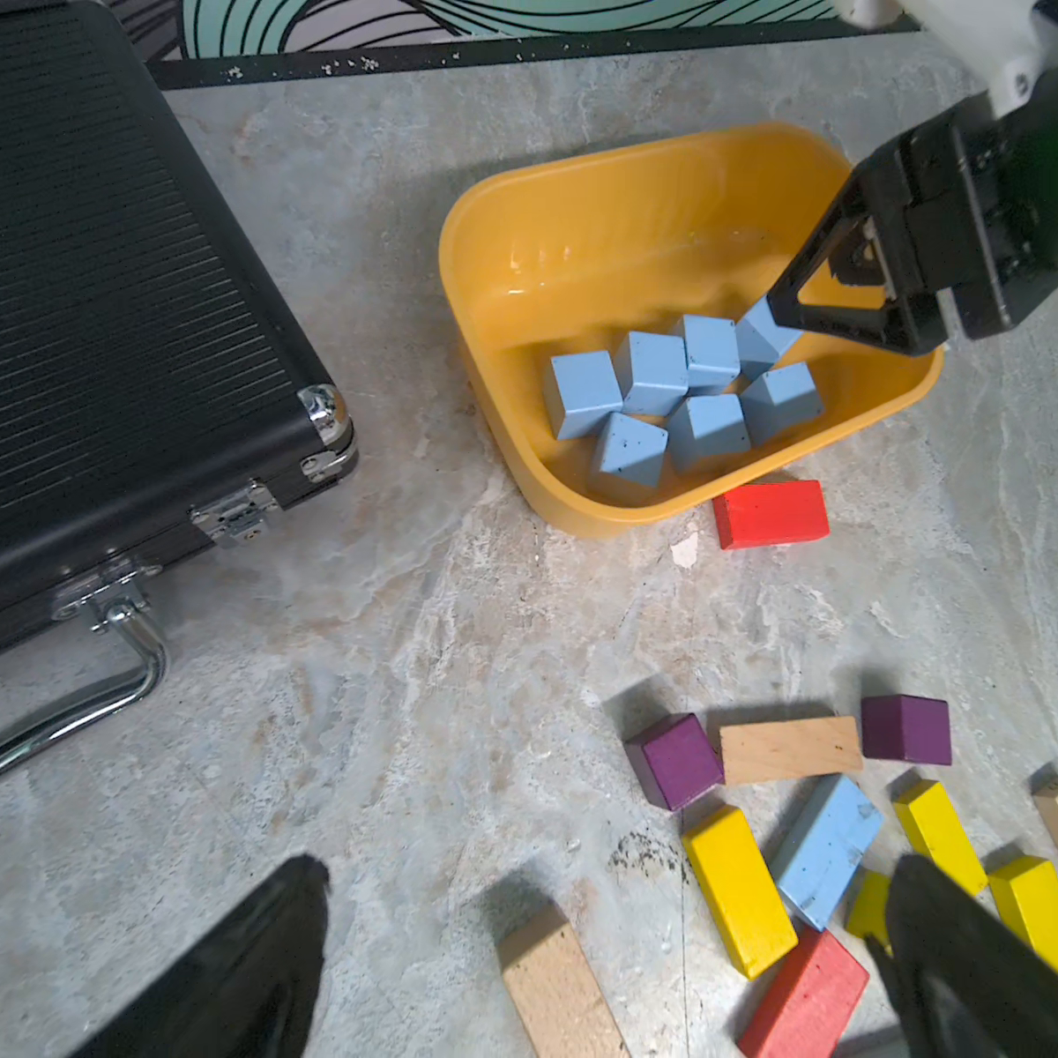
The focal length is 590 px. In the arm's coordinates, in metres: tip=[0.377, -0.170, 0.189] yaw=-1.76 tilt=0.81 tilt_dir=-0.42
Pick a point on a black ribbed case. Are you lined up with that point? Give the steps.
Black ribbed case: at (0, 274)
Where the gripper would land if lowered vertically: (509, 792)
Offset right in the picture ≈ -0.189 m
Offset up in the picture ≈ 0.165 m
Picture right, in the arm's axes = (cos(yaw), sin(yaw)) = (cos(-1.76), sin(-1.76)) = (-0.188, -0.982)
Picture up, in the arm's axes = (-sin(yaw), cos(yaw)) = (0.982, -0.188)
Move = offset right × picture right + offset up × picture up = -0.189 × (-0.188, -0.982) + 0.165 × (0.982, -0.188) = (0.198, 0.155) m
Target = tip + move = (0.377, -0.170) + (0.198, 0.155) = (0.575, -0.015) m
Length of the move = √(0.198² + 0.155²) = 0.251 m
Lined up (within 0.02 m)? 0.251 ≥ 0.02, so no
